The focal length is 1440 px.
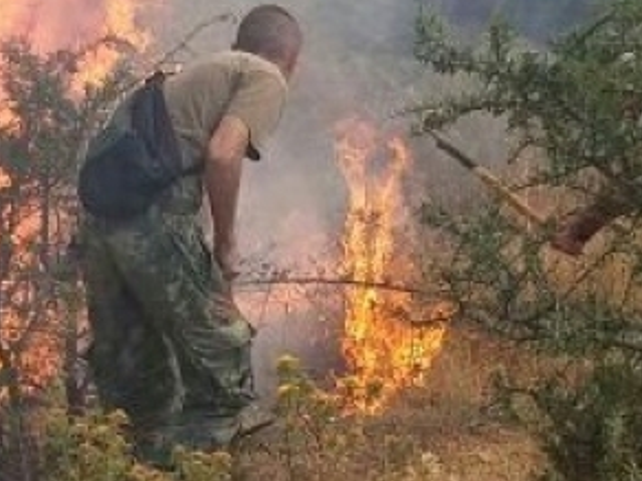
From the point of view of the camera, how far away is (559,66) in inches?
132

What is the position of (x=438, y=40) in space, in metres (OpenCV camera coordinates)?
(0.29, -0.50, 3.57)

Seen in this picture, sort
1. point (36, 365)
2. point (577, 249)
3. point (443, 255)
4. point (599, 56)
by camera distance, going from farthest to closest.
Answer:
1. point (443, 255)
2. point (36, 365)
3. point (577, 249)
4. point (599, 56)

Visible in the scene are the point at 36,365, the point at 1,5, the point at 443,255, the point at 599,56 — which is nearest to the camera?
the point at 599,56

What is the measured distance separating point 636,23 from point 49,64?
307 cm

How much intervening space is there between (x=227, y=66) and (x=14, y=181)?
121 centimetres

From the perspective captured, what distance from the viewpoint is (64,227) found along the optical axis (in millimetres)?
6157

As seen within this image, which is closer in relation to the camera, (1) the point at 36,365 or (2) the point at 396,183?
(1) the point at 36,365

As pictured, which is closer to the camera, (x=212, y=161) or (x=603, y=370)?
(x=603, y=370)

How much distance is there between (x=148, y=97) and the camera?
192 inches

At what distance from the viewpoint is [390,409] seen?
21.3 ft

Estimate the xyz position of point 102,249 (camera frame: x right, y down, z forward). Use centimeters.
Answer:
(-76, 3, 496)

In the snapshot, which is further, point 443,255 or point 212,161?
point 443,255

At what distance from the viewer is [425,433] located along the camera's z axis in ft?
19.2

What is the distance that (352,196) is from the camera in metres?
9.42

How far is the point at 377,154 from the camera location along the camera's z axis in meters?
10.1

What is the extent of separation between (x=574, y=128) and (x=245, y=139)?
5.11ft

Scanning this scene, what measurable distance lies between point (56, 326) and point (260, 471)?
1024mm

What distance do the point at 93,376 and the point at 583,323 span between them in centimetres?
235

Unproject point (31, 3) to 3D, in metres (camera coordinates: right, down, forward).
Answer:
(-1.82, -1.49, 8.91)

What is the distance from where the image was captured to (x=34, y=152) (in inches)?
220

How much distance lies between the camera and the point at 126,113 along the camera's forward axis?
4893 millimetres

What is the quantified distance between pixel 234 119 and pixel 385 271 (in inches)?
138
